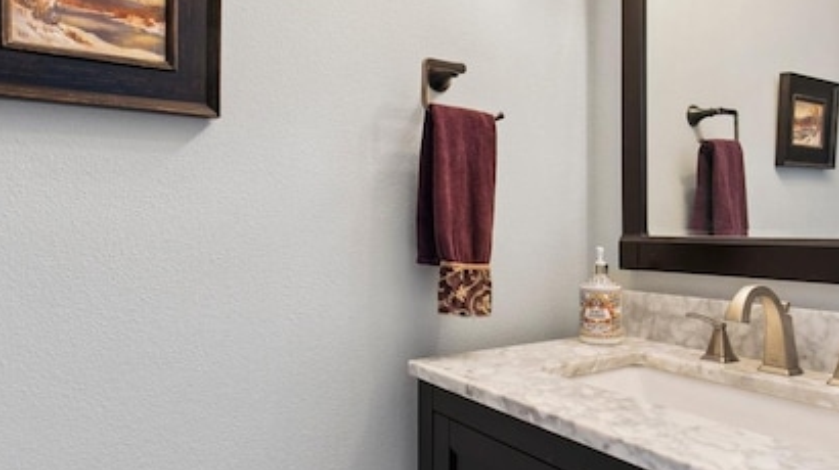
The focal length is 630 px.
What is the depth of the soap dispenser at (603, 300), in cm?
140.2
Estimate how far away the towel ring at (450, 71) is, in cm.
129.9
